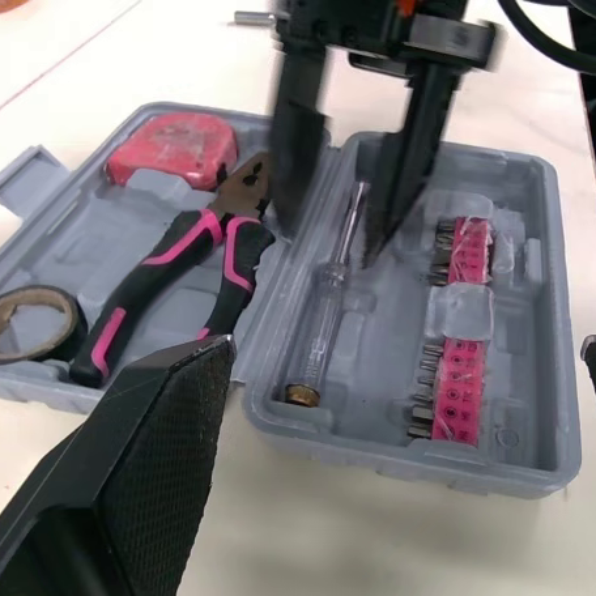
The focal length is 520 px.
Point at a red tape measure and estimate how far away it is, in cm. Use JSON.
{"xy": [179, 137], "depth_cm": 28.6}
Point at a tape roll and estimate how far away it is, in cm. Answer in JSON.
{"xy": [22, 322], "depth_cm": 21.2}
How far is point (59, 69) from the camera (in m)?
0.373
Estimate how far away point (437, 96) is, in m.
0.184
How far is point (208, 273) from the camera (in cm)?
23.7
